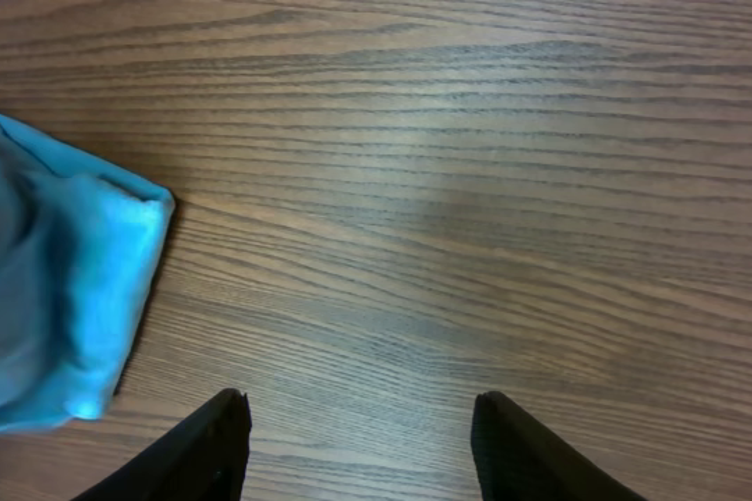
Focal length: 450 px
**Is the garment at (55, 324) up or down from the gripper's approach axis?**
down

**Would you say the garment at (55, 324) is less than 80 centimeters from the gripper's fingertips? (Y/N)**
Y

